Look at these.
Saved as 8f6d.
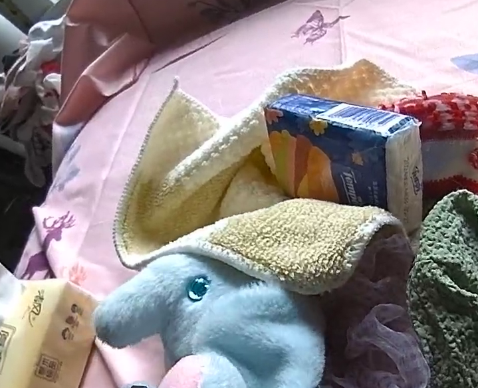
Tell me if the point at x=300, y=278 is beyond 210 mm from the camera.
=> Nope
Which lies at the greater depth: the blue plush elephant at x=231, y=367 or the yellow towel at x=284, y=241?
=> The yellow towel
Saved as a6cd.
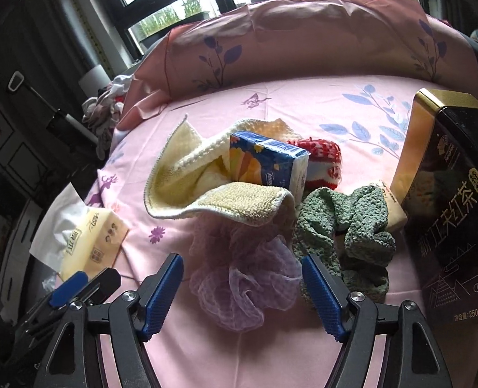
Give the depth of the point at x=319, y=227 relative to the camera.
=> 130 mm
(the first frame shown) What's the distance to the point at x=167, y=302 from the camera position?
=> 137 mm
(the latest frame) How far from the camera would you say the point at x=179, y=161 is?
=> 194 mm
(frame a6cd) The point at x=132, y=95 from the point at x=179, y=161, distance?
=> 450 mm
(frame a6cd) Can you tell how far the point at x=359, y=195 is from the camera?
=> 130 mm
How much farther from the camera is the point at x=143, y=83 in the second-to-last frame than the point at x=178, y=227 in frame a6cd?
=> 266 mm
